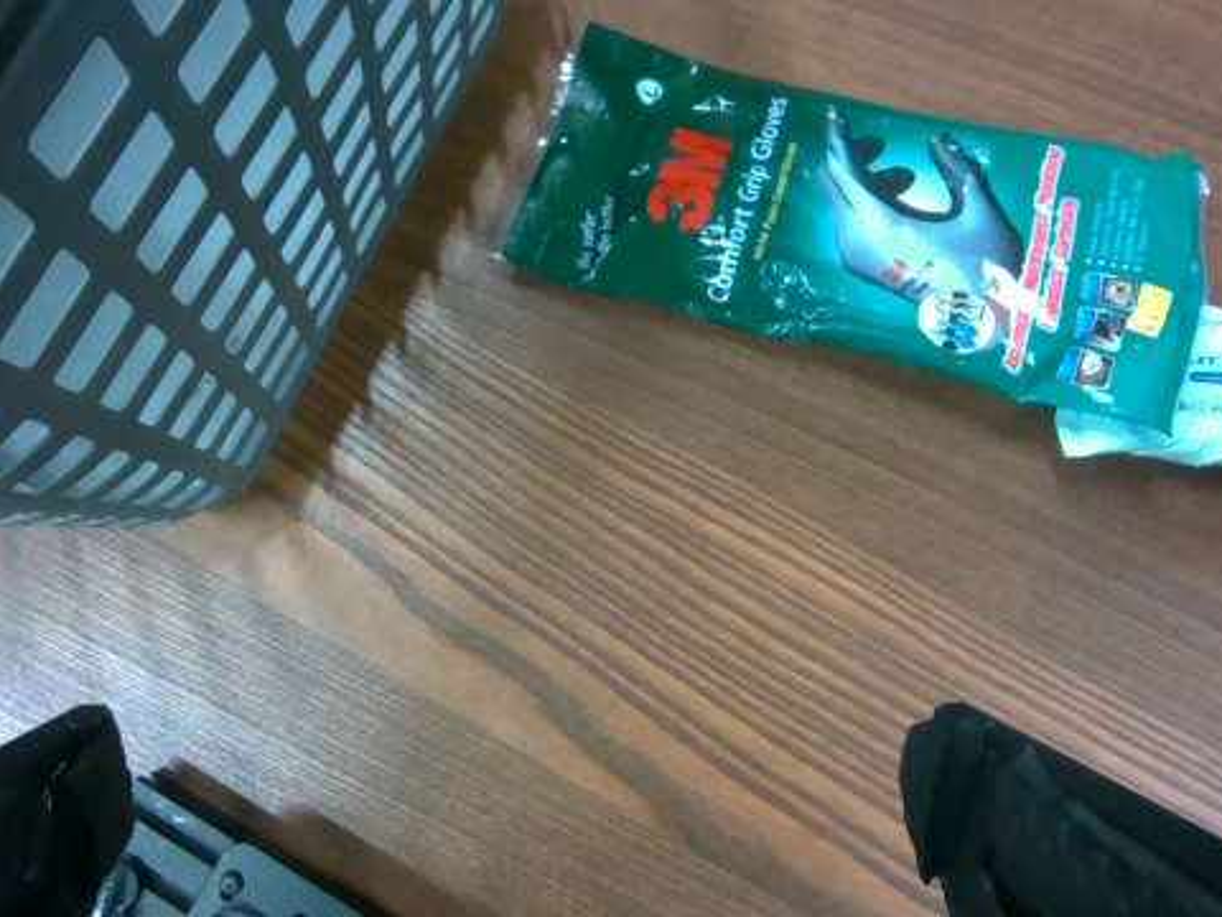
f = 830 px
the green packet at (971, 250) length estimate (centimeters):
29
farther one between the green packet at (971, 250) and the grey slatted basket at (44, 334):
green packet
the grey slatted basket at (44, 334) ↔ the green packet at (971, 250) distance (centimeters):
36
